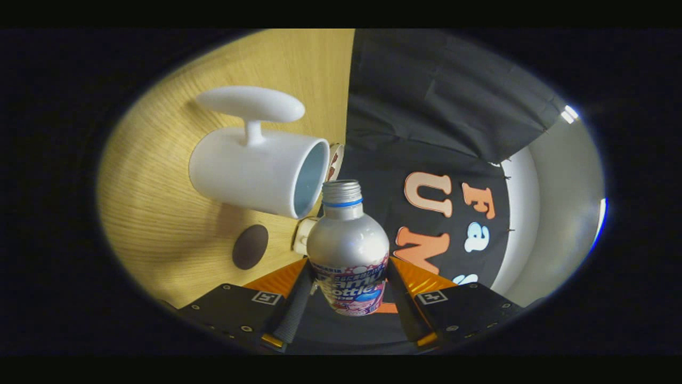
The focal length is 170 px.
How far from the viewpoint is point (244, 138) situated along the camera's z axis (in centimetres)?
10.5

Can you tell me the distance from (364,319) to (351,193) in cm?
88.6

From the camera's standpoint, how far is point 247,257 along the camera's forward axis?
0.264m

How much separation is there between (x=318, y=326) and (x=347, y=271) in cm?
88.8

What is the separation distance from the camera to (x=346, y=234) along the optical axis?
0.365ft

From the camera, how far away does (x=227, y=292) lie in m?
0.068

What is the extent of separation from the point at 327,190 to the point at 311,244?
4.6 centimetres

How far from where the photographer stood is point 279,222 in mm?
375

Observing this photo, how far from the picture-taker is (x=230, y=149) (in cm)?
10.2

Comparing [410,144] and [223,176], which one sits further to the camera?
[410,144]

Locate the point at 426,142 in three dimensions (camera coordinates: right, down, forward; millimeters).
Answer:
(435, -353, 827)

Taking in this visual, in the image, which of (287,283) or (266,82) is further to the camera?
(266,82)

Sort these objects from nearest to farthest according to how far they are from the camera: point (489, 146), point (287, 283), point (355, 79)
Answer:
point (287, 283)
point (355, 79)
point (489, 146)

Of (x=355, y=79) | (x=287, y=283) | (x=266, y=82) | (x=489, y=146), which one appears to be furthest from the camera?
(x=489, y=146)

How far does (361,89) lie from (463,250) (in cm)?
103.5

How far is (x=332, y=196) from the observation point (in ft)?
0.367

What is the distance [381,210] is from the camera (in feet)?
2.743

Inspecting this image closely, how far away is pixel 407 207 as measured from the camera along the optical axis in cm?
83.6

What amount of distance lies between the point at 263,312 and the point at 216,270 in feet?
0.644

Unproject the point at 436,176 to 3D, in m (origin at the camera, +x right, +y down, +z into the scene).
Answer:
(0.502, -0.142, 0.870)

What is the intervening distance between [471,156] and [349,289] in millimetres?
1110

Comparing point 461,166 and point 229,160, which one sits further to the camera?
point 461,166

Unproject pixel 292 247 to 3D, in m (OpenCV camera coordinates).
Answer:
(-0.165, 0.172, 0.503)
